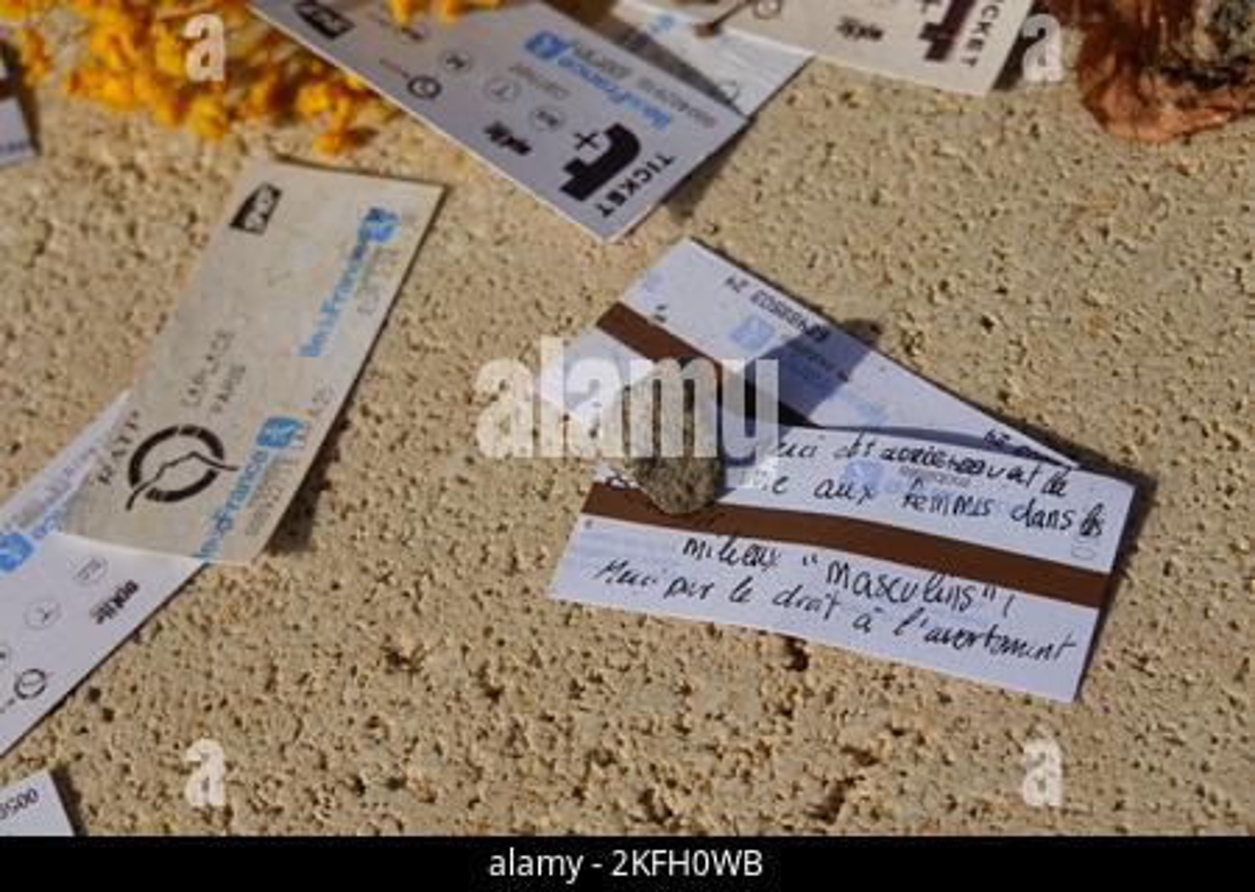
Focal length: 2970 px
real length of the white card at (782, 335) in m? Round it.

0.06

